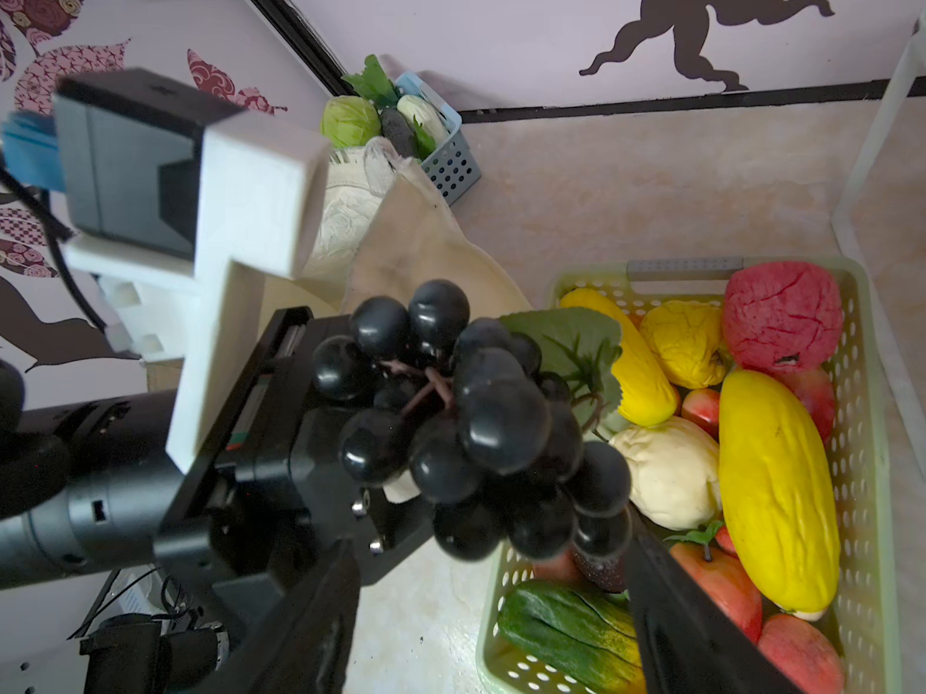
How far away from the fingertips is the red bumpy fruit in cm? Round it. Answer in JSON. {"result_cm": 23}
